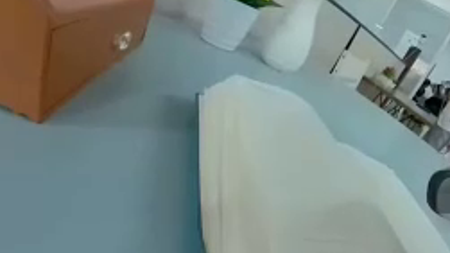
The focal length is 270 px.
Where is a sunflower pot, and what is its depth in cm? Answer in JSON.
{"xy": [228, 18], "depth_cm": 49.0}
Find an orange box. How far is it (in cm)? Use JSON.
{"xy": [13, 31], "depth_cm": 13.1}
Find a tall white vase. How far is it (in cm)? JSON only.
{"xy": [289, 47], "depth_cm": 55.3}
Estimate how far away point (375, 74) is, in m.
1.924
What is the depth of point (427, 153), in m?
0.602
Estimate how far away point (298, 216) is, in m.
0.165
